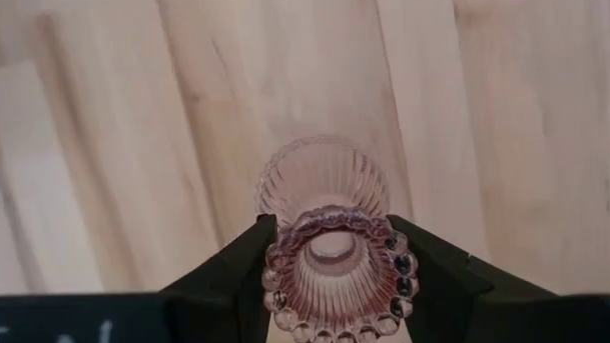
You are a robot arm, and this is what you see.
Operator: What is the distance between the camera and the surface at (73, 71)? Roughly is fine. Write numbers in words.
Robot: two hundred nineteen millimetres
Operator: Looking at this photo, what's the depth of the surface at (136, 253)? Roughly is fine. Write numbers in words.
Robot: two hundred thirty-four millimetres
Operator: Judging from the image, how far is the surface at (95, 186) from the surface at (375, 115)? Roughly is fine. Write numbers in words.
Robot: two hundred two millimetres
Operator: Work out how far the surface at (62, 28) is from the camera's viewpoint. Roughly is fine. Write numbers in words.
Robot: two hundred fifteen millimetres
Operator: Identify whichever of the surface at (373, 264) and the surface at (375, 115) lies farther from the camera.
Robot: the surface at (375, 115)
Operator: Camera-to-surface at (95, 186) range? Roughly is fine. Write numbers in words.
Robot: two hundred twenty-eight millimetres
